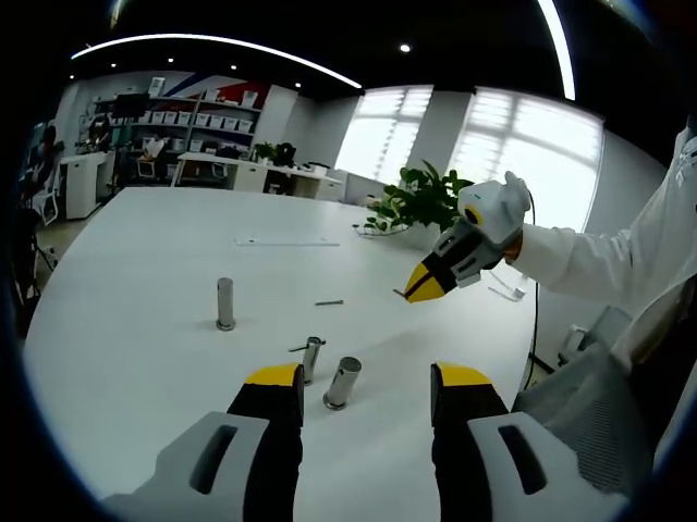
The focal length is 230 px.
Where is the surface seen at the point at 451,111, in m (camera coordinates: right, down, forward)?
(1.165, -2.038, 2.391)

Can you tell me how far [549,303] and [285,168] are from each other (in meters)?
3.814

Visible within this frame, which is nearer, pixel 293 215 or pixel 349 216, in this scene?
pixel 293 215

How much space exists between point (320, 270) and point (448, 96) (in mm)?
3270

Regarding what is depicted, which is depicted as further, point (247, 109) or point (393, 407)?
point (247, 109)

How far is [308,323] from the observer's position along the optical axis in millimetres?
313

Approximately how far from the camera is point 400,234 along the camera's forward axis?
0.958 meters

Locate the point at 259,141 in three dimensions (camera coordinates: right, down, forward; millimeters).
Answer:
(-2356, -2800, 4304)

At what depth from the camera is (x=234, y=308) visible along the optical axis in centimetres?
28.1

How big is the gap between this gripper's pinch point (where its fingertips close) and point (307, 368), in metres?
0.119

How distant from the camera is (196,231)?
0.437 m

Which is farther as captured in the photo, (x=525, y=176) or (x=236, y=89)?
(x=236, y=89)

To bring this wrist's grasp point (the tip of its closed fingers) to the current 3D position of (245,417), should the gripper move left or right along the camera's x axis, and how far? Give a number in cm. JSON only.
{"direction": "left", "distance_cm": 4.2}

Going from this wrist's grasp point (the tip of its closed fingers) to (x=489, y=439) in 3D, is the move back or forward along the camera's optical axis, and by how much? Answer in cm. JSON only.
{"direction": "back", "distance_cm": 7.0}

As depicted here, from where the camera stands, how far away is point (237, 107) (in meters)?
3.555

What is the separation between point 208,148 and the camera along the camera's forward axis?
3.643 m

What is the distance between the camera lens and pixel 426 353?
1.085ft

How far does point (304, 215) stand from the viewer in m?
0.843

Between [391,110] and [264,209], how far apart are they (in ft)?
11.661

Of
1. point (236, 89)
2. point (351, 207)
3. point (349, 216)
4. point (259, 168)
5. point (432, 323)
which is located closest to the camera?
point (432, 323)

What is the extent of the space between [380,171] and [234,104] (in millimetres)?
3624

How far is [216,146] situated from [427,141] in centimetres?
426.7

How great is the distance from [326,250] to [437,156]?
2.655 m

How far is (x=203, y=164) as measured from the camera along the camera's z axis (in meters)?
3.570

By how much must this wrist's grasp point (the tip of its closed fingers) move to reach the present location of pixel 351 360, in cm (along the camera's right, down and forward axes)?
(-1.4, 2.6, 7.6)

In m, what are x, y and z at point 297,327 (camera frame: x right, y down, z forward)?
(-0.090, 0.086, 0.298)

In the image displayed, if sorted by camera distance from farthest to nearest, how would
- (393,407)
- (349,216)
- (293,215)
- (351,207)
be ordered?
(351,207) → (349,216) → (293,215) → (393,407)
